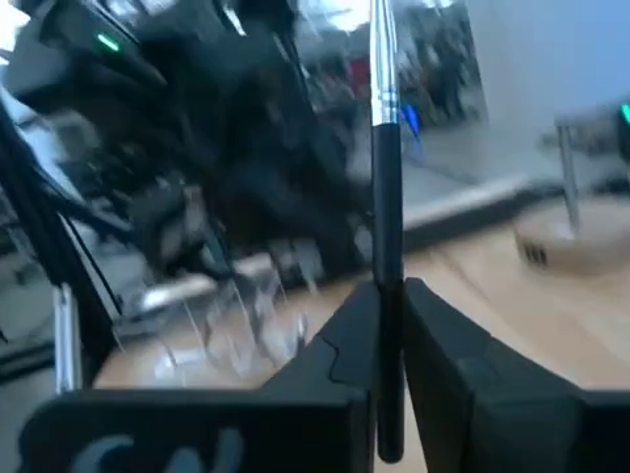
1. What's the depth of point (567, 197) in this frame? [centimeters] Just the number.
49.7
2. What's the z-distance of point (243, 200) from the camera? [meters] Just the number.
0.237
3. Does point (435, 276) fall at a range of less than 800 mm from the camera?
Yes
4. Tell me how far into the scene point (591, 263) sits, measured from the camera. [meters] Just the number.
0.458
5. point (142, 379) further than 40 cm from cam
Yes
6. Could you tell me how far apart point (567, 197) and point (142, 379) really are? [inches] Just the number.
22.0
